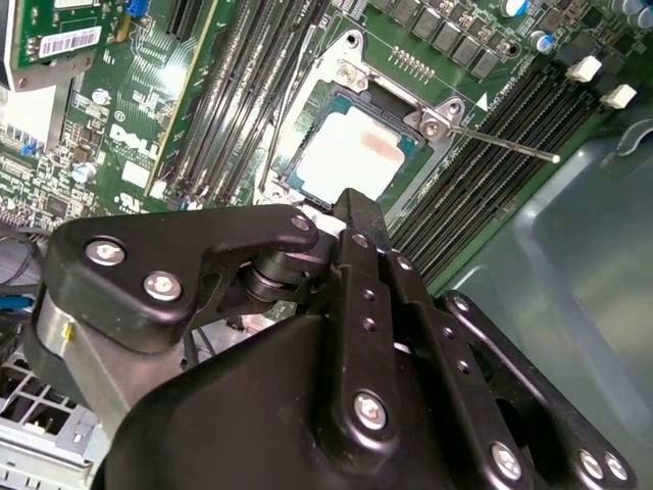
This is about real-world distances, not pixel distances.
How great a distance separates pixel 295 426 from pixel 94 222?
0.052m

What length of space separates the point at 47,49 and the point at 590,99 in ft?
0.676

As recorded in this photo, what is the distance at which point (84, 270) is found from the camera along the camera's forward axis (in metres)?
0.065

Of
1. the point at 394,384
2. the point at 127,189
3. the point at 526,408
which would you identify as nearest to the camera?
the point at 394,384

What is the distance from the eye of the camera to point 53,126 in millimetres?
199

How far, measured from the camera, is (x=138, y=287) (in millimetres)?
67

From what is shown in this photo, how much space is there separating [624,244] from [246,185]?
0.172 metres

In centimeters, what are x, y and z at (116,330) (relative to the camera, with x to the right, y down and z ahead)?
(-3.5, 1.5, 6.7)

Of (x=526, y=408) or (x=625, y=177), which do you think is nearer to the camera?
(x=526, y=408)

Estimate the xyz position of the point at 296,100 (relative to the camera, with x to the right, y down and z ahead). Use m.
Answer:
(-0.013, -0.067, 0.190)

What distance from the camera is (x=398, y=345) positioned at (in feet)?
0.317

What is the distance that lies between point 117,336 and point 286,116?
0.149 m

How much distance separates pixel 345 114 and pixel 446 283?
118mm

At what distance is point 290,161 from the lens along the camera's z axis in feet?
0.672

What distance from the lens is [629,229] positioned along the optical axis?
0.156 meters

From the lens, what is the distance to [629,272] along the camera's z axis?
0.484ft

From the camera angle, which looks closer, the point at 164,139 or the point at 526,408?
the point at 526,408

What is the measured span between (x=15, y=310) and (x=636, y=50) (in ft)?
1.207

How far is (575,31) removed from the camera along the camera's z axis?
6.56 inches

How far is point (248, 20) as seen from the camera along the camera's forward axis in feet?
0.562

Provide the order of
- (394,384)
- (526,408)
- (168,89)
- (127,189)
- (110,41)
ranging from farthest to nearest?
(127,189)
(168,89)
(110,41)
(526,408)
(394,384)

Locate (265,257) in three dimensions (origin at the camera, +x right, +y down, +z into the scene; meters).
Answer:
(-0.015, 0.004, 0.105)

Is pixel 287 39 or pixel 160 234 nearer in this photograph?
pixel 160 234
